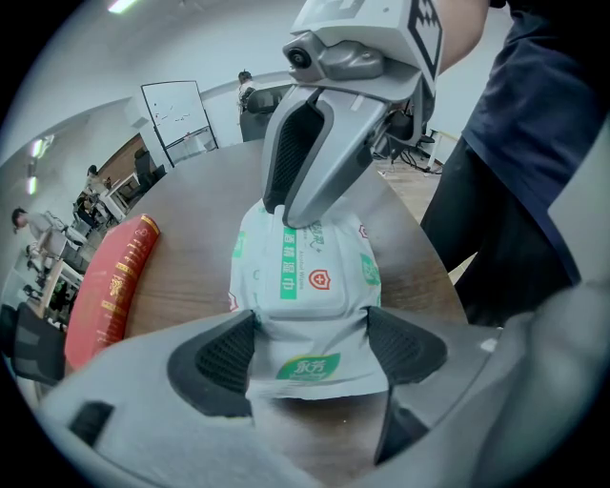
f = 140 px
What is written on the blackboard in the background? It's a whiteboard; its writing isn't legible
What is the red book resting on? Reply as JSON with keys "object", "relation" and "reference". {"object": "red book", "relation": "on", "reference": "table"}
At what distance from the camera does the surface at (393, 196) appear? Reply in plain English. 0.232 m from the camera.
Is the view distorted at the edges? Yes, strong fisheye distortion
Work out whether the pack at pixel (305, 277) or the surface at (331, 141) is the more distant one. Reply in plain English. That would be the pack at pixel (305, 277).
